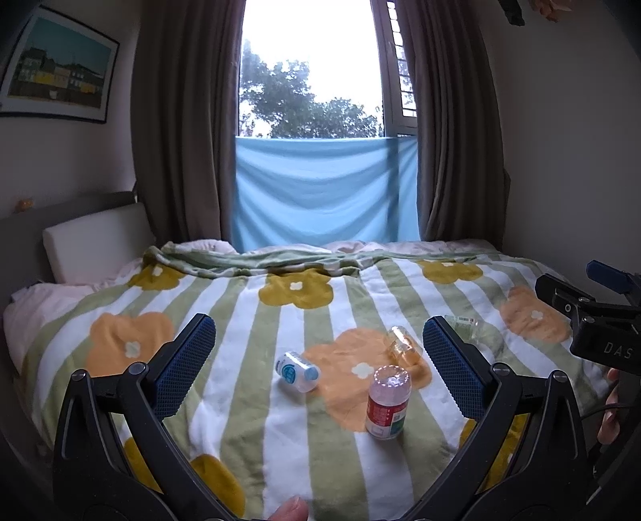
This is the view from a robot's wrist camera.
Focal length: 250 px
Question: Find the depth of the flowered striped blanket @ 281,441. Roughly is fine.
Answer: Roughly 30 cm

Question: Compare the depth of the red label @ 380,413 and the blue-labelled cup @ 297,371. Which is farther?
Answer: The blue-labelled cup

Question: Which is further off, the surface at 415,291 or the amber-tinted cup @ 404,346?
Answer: The surface at 415,291

